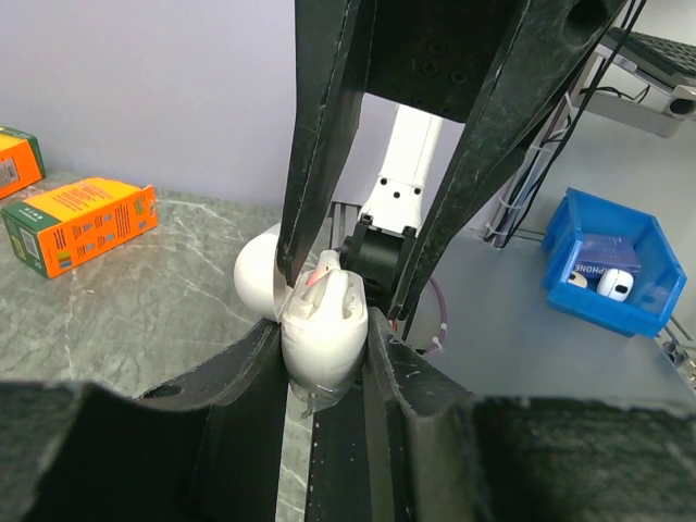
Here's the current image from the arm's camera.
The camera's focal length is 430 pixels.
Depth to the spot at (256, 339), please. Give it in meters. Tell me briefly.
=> The spot at (256, 339) appears at a camera distance of 0.107 m.
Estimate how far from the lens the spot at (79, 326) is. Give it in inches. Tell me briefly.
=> From the lens, the spot at (79, 326) is about 18.1 in away.
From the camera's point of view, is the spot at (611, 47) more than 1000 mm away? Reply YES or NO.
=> NO
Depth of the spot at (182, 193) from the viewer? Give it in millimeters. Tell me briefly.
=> Along the camera's viewing axis, the spot at (182, 193) is 712 mm out.
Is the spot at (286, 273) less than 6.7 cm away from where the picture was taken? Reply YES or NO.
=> NO
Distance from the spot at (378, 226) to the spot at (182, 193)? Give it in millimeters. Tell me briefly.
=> The estimated distance from the spot at (378, 226) to the spot at (182, 193) is 421 mm.
